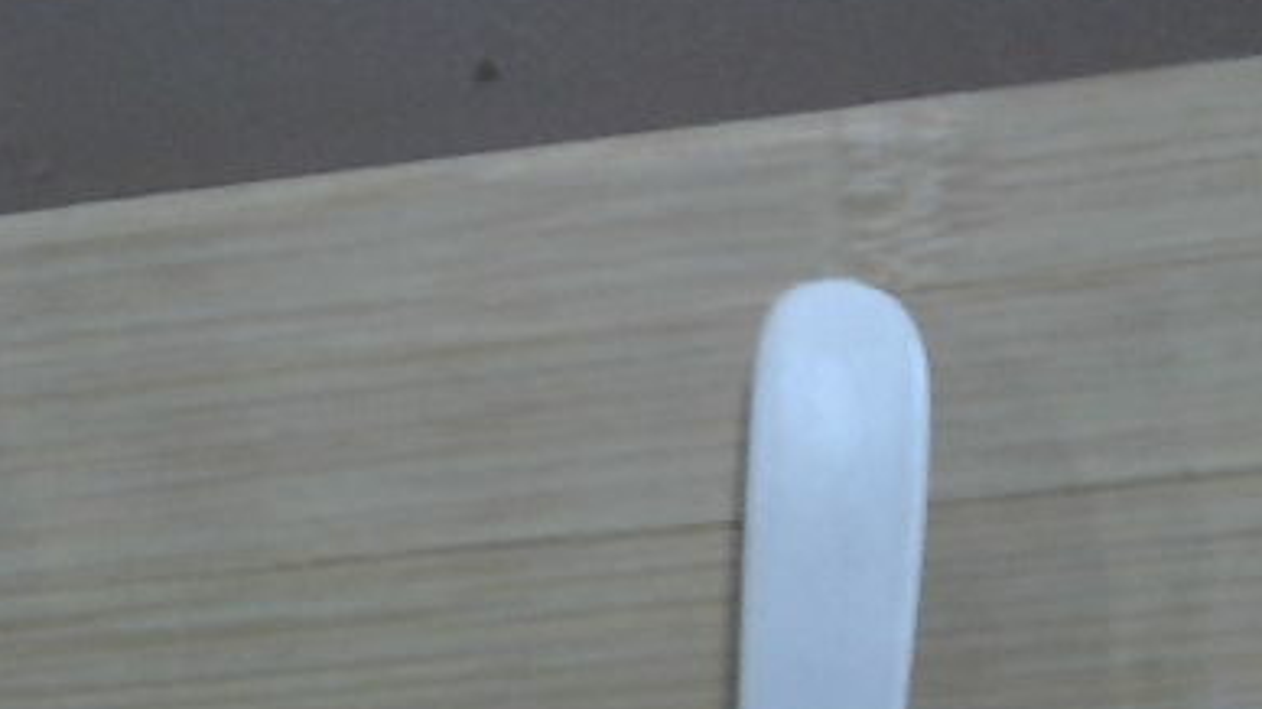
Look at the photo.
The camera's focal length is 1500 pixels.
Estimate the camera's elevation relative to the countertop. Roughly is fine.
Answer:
approximately 17 cm
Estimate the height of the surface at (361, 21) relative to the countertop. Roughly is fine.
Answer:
approximately 0 cm
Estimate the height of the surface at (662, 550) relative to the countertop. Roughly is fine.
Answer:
approximately 2 cm
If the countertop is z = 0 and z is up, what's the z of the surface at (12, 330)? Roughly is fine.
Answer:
approximately 2 cm
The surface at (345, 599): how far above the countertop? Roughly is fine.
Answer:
approximately 2 cm
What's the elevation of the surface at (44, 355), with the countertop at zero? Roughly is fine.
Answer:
approximately 2 cm
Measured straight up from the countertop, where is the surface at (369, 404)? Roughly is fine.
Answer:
approximately 2 cm
